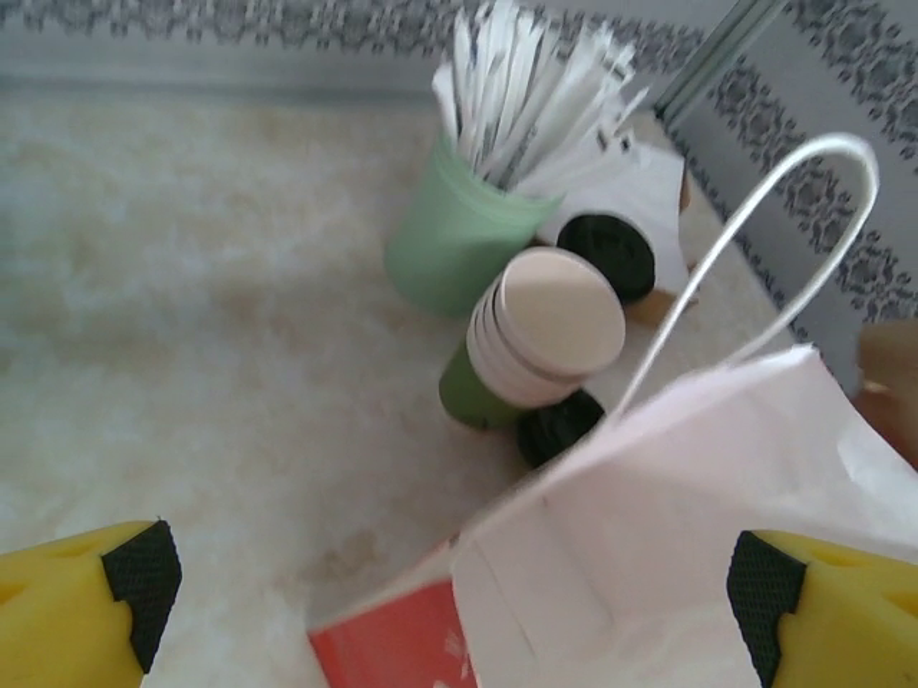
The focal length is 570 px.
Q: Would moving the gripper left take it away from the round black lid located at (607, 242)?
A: yes
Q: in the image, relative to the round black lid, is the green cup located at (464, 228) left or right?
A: left
